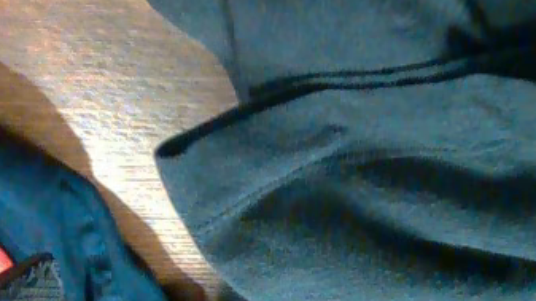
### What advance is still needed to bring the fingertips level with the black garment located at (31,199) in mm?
About 58 millimeters.

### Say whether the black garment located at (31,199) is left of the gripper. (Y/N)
Y.

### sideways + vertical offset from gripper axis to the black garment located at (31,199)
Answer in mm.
Left: 88 millimeters, down: 27 millimeters.

